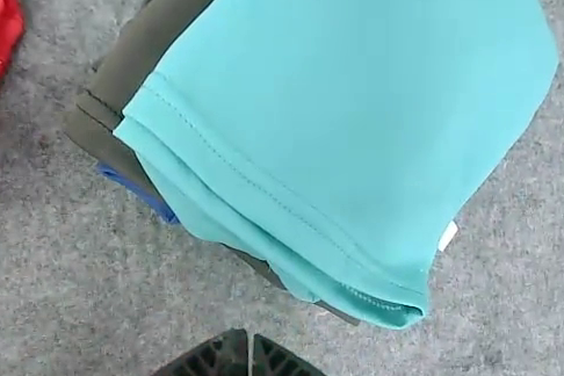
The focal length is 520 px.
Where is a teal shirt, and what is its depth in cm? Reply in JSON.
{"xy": [318, 125], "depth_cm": 19.6}
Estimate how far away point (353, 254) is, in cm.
20.7
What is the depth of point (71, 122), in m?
0.20
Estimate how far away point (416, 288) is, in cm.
21.3
